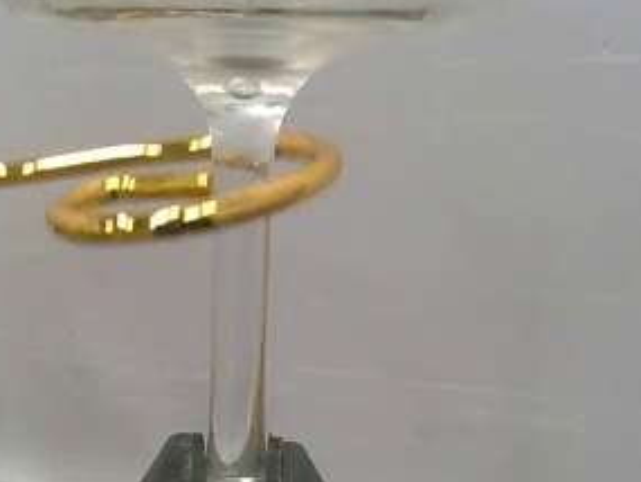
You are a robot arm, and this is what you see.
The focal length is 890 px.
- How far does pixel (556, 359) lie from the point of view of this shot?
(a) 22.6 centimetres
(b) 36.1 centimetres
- b
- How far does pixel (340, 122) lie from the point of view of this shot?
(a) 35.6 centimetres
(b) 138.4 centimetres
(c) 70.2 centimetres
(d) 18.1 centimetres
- a
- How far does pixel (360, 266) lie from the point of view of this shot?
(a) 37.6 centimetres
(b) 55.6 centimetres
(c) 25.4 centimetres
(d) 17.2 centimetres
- a
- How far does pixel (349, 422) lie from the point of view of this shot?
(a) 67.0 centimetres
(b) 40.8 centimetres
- b
